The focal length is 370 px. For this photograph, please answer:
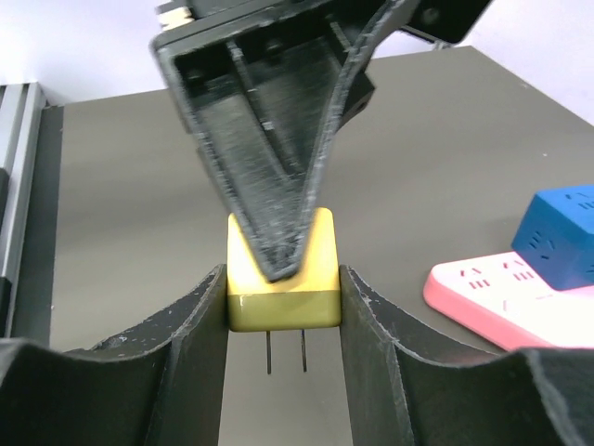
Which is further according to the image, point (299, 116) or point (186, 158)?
point (186, 158)

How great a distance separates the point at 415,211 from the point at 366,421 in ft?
1.073

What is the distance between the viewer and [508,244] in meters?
0.369

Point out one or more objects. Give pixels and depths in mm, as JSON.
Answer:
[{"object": "plug", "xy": [284, 310], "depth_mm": 127}, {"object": "pink strip", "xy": [501, 307], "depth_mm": 276}, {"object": "blue cube", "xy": [561, 232], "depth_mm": 276}]

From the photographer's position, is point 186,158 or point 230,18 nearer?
point 230,18

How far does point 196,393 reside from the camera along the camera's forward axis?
0.282 feet

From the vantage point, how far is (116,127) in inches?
18.63

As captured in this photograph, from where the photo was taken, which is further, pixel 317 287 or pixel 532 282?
pixel 532 282

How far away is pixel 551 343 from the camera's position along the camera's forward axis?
25.4 centimetres

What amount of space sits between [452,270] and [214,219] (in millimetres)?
231

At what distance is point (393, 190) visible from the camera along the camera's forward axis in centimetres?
41.6

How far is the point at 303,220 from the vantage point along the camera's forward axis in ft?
0.399

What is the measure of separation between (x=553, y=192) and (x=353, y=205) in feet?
0.593

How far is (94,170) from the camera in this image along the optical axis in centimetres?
41.7

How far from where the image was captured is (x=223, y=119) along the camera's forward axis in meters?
0.127

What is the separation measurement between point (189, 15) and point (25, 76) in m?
0.567

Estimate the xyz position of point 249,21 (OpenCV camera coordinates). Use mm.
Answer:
(-16, -67, 118)

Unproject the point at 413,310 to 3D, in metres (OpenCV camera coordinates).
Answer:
(0.101, 0.074, 0.315)
